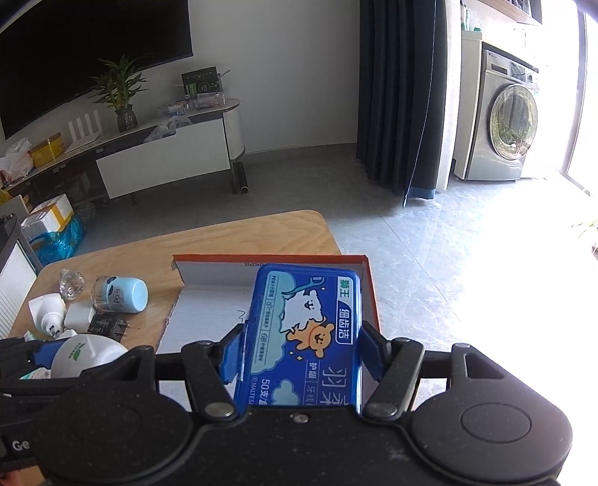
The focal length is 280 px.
Who's farther from the camera here, the blue floss tin at column 304, row 332 or the spot at pixel column 150, row 111?
A: the spot at pixel column 150, row 111
B: the blue floss tin at column 304, row 332
A
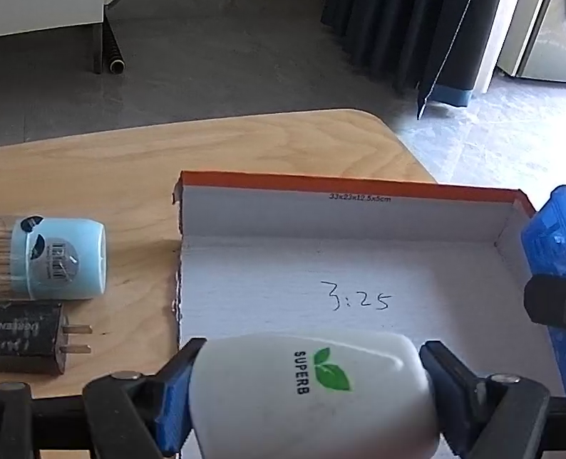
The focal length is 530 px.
Who's farther from the camera here, the white superb bottle at column 313, row 410 or the cardboard box at column 356, row 200?
A: the cardboard box
B: the white superb bottle
A
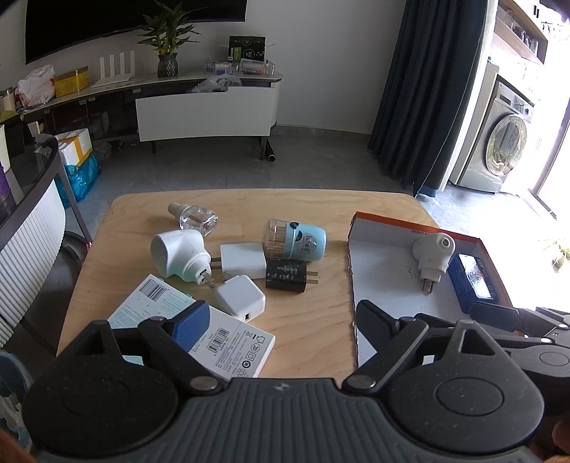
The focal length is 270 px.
Who's farther from the camera here, the wooden table at column 314, row 210 or the white flat box at column 228, row 342?
A: the white flat box
B: the wooden table
B
